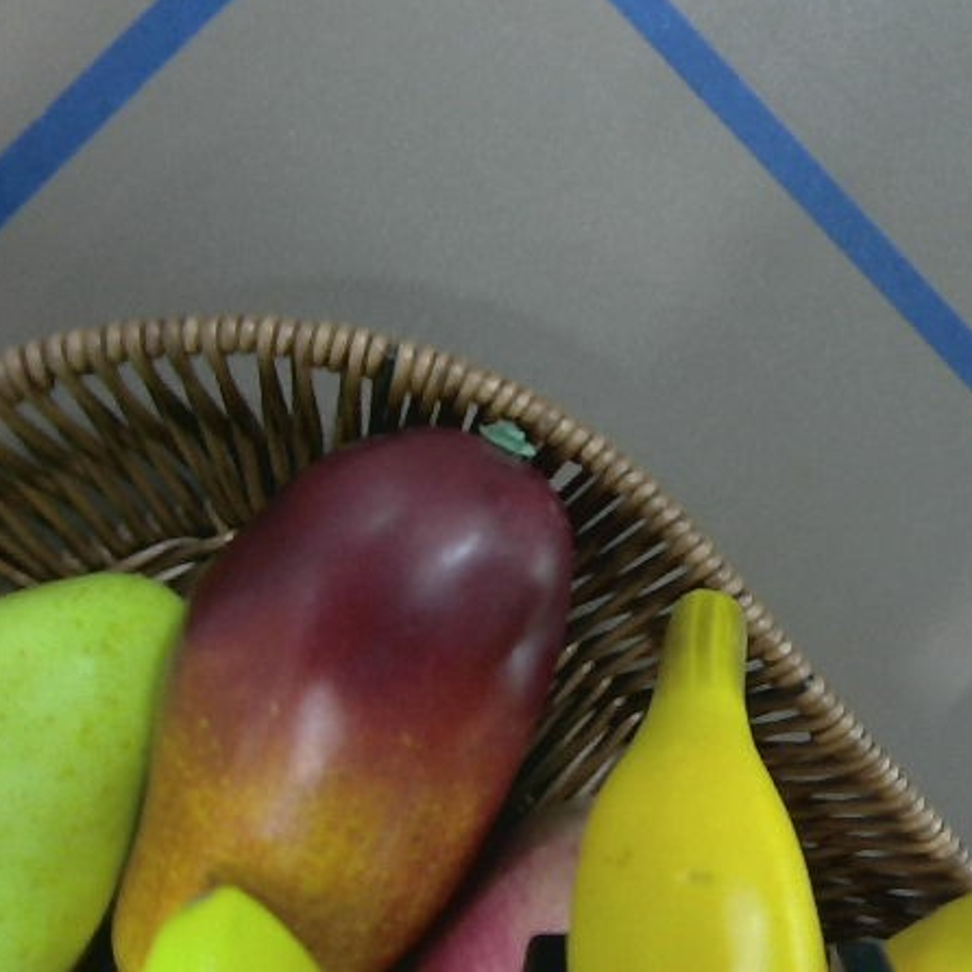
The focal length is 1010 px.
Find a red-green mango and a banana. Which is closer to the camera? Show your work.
Red-green mango: at (356, 711), depth ≈ 16.0 cm
Banana: at (696, 842), depth ≈ 12.5 cm
Compare the depths: 12.5 < 16.0
Closer to the camera: banana
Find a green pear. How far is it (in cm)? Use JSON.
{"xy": [7, 774], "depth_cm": 15.6}
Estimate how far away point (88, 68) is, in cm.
20.9
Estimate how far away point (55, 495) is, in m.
0.20
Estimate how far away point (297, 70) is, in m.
0.21
